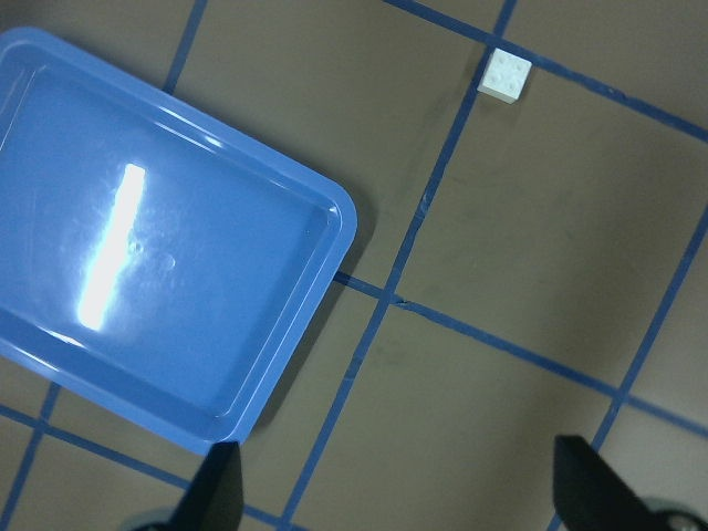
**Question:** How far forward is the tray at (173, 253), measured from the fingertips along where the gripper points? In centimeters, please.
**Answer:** 30.6 centimeters more.

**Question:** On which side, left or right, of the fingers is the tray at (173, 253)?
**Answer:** Easy: left.

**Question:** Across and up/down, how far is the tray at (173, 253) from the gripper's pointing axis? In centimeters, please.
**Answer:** To line the gripper up with the tray at (173, 253) in its own frame, it should move 17.7 centimeters left and 3.5 centimeters up.

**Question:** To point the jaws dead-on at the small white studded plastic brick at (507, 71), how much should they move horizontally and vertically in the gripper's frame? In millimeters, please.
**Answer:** To center the small white studded plastic brick at (507, 71) on the tool axis, the gripper moves 111 millimeters right and 187 millimeters up.

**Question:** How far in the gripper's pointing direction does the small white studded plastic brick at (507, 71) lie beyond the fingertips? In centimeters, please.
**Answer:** 28.5 centimeters along the approach axis.

